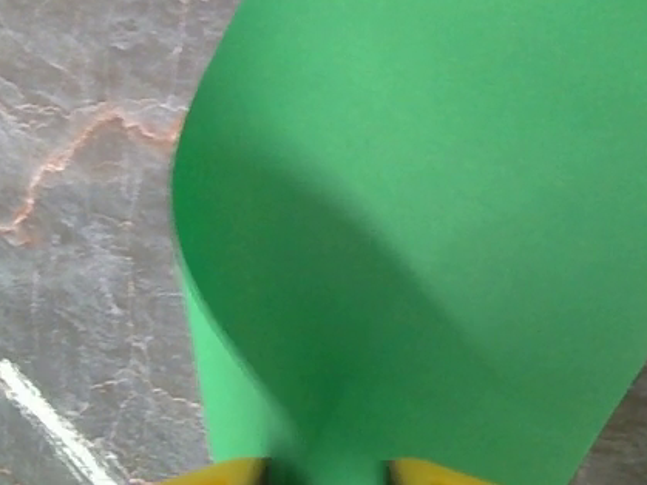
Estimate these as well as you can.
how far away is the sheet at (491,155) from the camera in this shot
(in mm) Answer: about 104 millimetres
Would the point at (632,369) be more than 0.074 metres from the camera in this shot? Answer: yes
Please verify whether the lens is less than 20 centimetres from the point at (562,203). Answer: yes
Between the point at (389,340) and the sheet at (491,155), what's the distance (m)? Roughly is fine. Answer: about 0.04 metres
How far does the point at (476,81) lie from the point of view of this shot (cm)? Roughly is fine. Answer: about 11 centimetres
